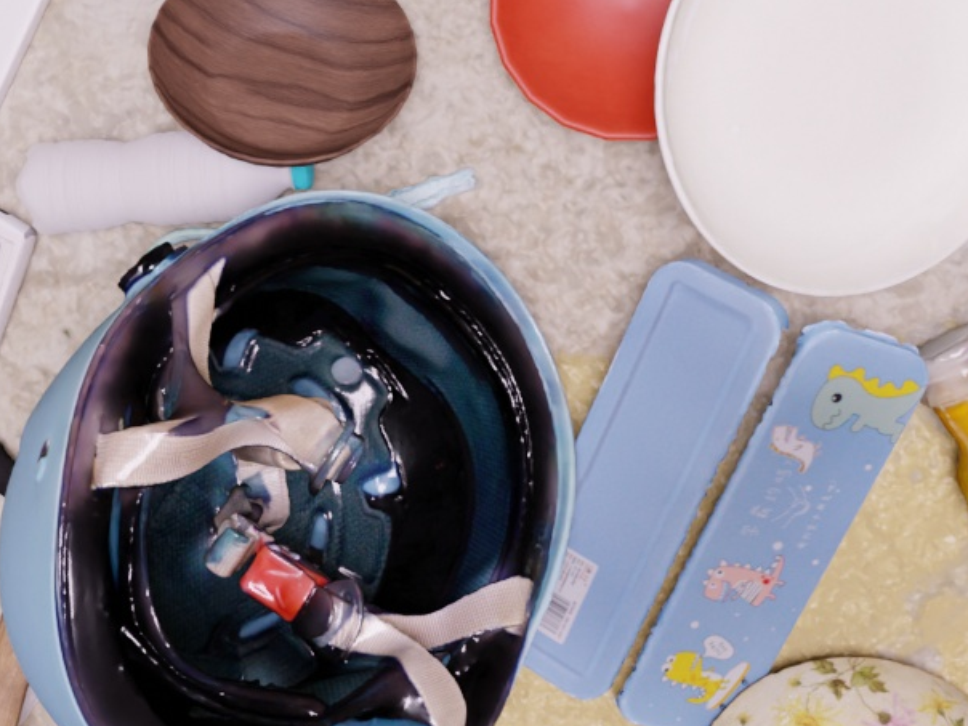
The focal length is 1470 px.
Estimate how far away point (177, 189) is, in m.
0.666
